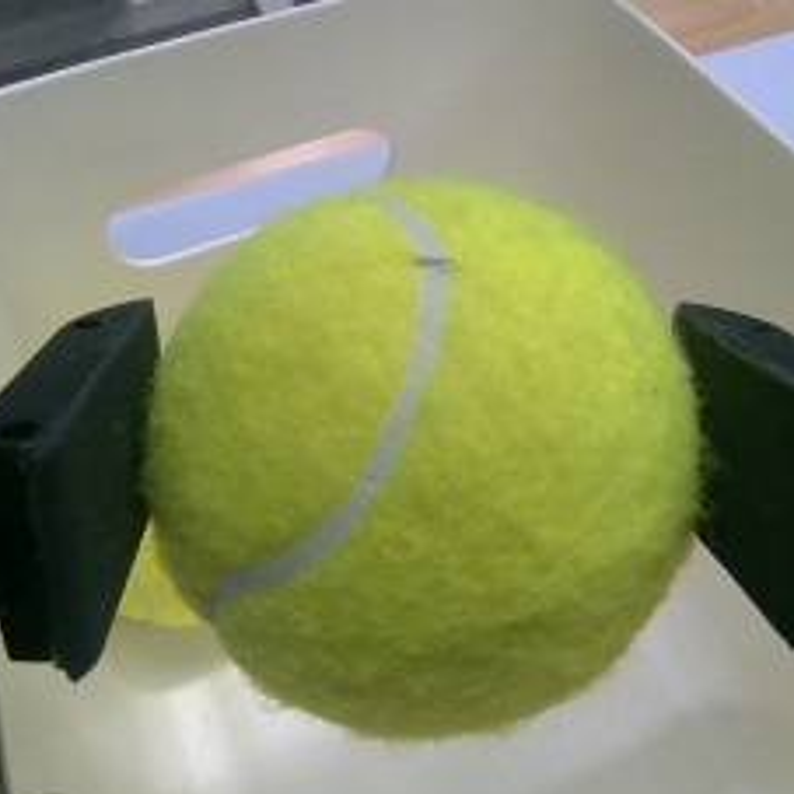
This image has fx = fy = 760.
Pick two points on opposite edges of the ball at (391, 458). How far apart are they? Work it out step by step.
Actual size ≈ 6.7 cm
Edge pixels: (148, 458), (697, 458)
Apparent size = 697 - 148 = 549 px
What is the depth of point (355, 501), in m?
0.08
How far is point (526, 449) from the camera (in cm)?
7.8
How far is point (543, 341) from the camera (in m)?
0.08
